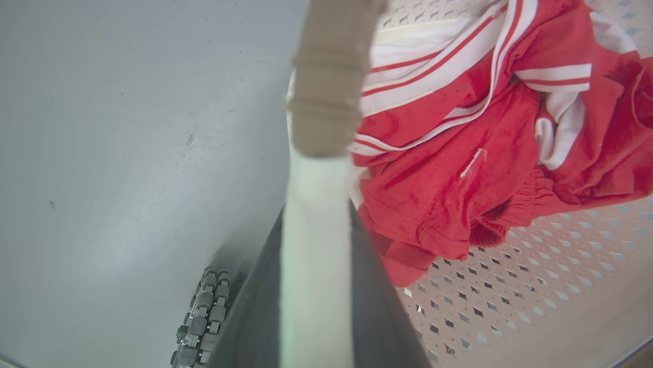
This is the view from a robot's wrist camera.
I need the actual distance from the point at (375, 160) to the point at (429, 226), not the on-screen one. From the point at (375, 160) to the point at (429, 226) it is 3.0 inches.
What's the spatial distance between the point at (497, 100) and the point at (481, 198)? The point at (481, 198) lies at a distance from the point at (497, 100) of about 3.4 inches.
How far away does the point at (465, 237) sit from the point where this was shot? The picture puts the point at (465, 237) at a depth of 8.9 inches.
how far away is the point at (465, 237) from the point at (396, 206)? The 3D distance between the point at (396, 206) and the point at (465, 237) comes to 2.8 inches.
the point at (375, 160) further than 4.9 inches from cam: Yes
